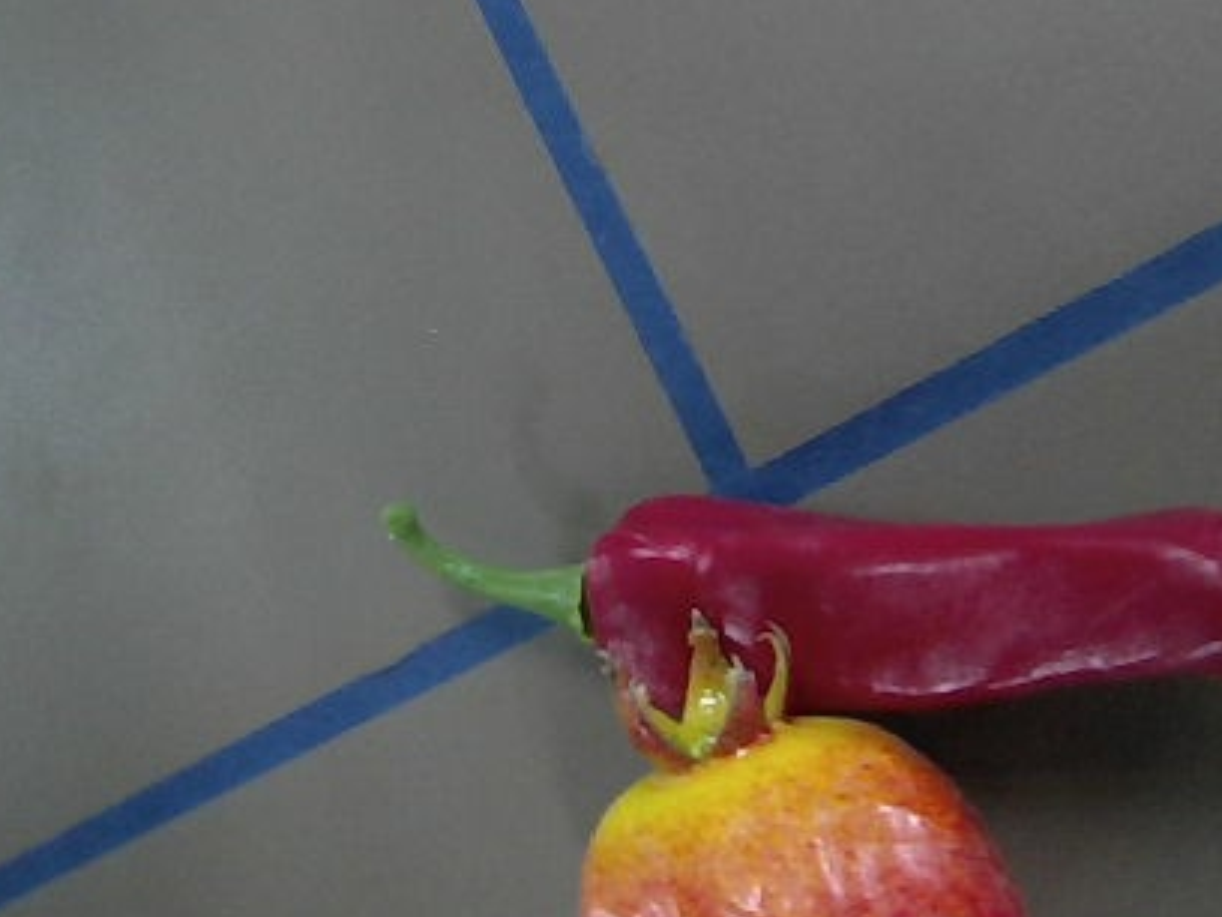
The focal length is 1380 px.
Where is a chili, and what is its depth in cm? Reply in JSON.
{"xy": [906, 615], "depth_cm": 20.5}
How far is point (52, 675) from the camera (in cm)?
30.5
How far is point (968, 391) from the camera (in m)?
0.237
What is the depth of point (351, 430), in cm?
28.2
